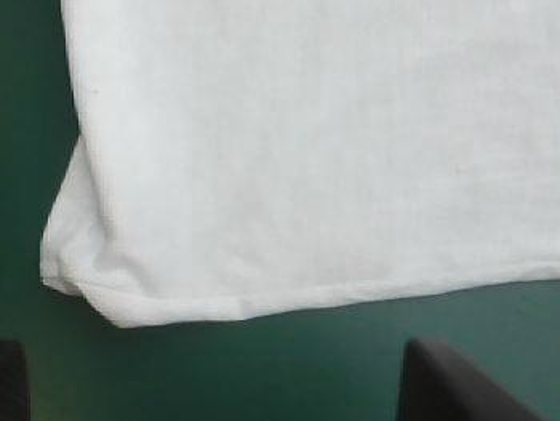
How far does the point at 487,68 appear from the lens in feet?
1.010

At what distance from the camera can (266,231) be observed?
0.297 meters

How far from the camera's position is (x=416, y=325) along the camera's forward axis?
0.296 m

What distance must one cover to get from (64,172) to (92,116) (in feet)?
0.106

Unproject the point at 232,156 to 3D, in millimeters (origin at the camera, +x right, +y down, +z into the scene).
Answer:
(-18, -21, 301)

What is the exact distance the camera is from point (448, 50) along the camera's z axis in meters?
0.309

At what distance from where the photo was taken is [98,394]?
0.979 feet

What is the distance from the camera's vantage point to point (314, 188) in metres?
0.299

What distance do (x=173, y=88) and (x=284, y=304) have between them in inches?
3.66

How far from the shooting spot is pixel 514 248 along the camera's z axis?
0.977ft

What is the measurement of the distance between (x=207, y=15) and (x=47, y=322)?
13.6cm

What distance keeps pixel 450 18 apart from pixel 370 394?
0.146m

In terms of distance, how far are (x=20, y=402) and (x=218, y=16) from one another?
0.733 feet

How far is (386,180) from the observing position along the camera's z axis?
0.987 feet

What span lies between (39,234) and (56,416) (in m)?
0.071

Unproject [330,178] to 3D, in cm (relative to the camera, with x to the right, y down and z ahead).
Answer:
(1.9, -1.2, 30.0)

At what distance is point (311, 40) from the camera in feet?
1.014

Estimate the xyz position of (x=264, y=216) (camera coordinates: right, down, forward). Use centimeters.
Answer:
(-0.6, 0.2, 29.8)
